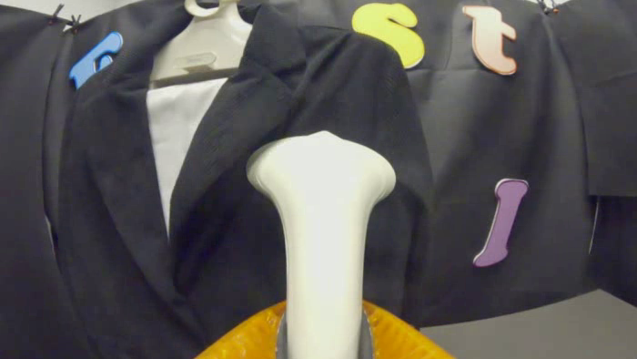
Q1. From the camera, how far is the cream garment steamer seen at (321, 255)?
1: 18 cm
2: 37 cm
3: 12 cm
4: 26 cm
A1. 3

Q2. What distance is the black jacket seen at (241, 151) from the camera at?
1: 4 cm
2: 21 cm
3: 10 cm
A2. 2

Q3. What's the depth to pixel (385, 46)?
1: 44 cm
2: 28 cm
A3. 2

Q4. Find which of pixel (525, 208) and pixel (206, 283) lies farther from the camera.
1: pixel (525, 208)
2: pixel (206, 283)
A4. 1

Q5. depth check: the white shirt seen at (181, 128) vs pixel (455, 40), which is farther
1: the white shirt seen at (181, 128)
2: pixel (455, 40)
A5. 2

